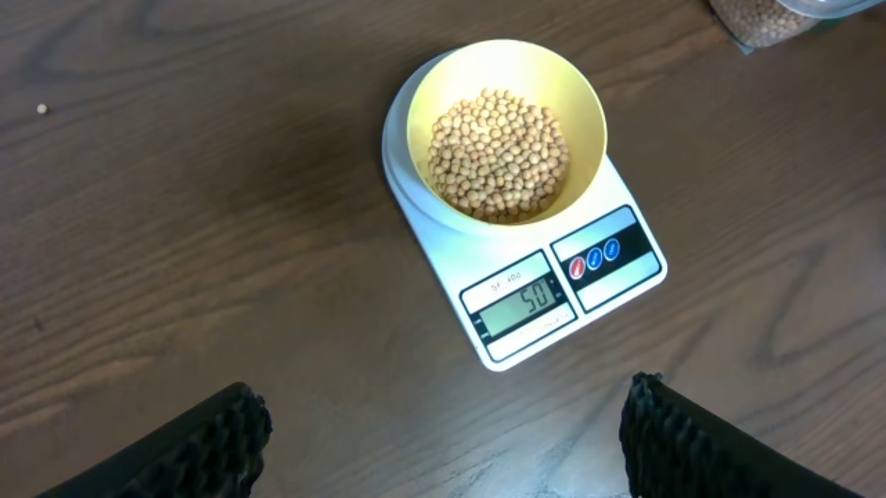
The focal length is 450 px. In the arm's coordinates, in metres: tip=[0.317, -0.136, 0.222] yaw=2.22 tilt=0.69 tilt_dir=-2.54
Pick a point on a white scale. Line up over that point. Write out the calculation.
White scale: pixel (530, 288)
Where the gripper would land: (430, 371)
Offset right in the picture ~ 0.069 m
Offset up in the picture ~ 0.057 m
Picture right, in the arm's axes = (cos(yaw), sin(yaw)) = (cos(2.22), sin(2.22)) = (-0.605, 0.797)
Picture up, in the arm's axes = (-sin(yaw), cos(yaw)) = (-0.797, -0.605)
Move = offset right * picture right + offset up * picture up = 0.069 * (-0.605, 0.797) + 0.057 * (-0.797, -0.605) = (-0.087, 0.021) m
Goal = tip + move = (0.317, -0.136) + (-0.087, 0.021) = (0.230, -0.115) m
Distance to move = sqrt((-0.087)**2 + 0.021**2) = 0.089 m
Lined up to begin with (within 0.02 m)? 0.089 >= 0.02, so no
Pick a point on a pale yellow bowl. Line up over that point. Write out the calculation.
Pale yellow bowl: pixel (508, 64)
Where the gripper would land: (430, 371)
Offset right in the picture ~ 0.046 m
Offset up in the picture ~ 0.195 m
Picture right, in the arm's axes = (cos(yaw), sin(yaw)) = (cos(2.22), sin(2.22)) = (-0.605, 0.797)
Picture up, in the arm's axes = (-sin(yaw), cos(yaw)) = (-0.797, -0.605)
Move = offset right * picture right + offset up * picture up = 0.046 * (-0.605, 0.797) + 0.195 * (-0.797, -0.605) = (-0.183, -0.081) m
Goal = tip + move = (0.317, -0.136) + (-0.183, -0.081) = (0.134, -0.217) m
Distance to move = sqrt((-0.183)**2 + (-0.081)**2) = 0.200 m
Lined up to begin with (within 0.02 m)? 0.200 >= 0.02, so no
